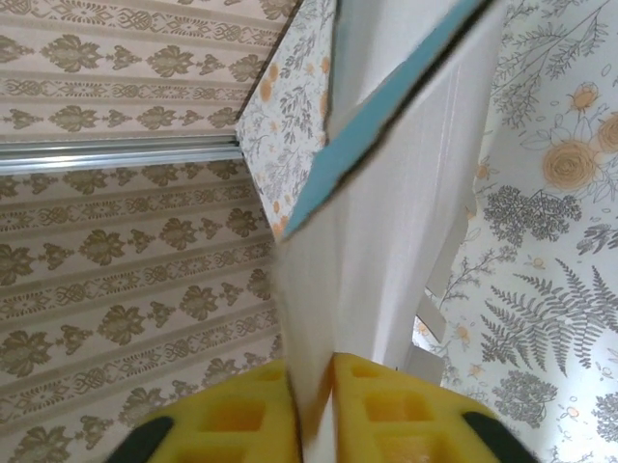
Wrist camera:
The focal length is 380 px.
<question>depth check: pixel [147, 68] vs pixel [220, 331], which is farther</question>
<answer>Pixel [220, 331]</answer>
<question>camera to pixel [66, 167] distance pls
Round it. Write numbers in words.</question>
<answer>Sixty-seven centimetres</answer>
<question>Distance of pixel [416, 408] from the lens? Round it. Write numbers in words.</question>
<answer>Seven centimetres</answer>
<question>Work out how far pixel [262, 29] is from the camera's viewpoint. Round it. Write numbers in words.</question>
<answer>Sixty centimetres</answer>
